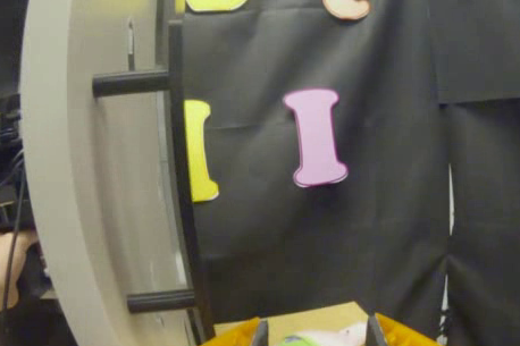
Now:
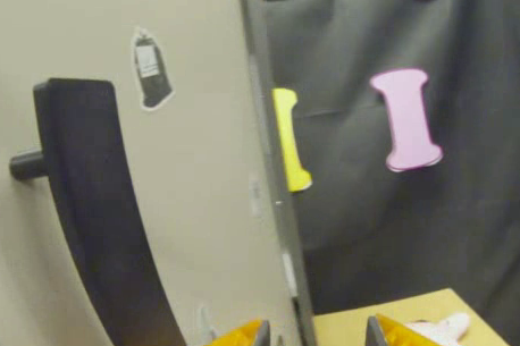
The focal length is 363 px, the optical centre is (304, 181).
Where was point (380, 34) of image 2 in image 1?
[299, 54]
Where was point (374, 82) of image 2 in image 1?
[286, 99]
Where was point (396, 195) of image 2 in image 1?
[302, 210]
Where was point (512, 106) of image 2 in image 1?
[421, 128]
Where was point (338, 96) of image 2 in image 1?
[251, 112]
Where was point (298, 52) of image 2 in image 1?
[216, 66]
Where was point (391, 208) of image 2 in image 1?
[296, 221]
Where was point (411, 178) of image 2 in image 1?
[317, 194]
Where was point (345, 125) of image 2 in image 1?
[255, 139]
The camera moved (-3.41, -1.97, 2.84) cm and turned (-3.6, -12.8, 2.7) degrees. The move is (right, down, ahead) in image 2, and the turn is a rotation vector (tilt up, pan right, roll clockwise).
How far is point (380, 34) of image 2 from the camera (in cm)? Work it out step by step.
Match in image 1: (299, 54)
Lens distortion: too large to triangulate
Estimated depth ≈ 92.0 cm
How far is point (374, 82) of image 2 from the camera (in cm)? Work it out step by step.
Match in image 1: (286, 99)
Lens distortion: too large to triangulate
Estimated depth ≈ 93.5 cm
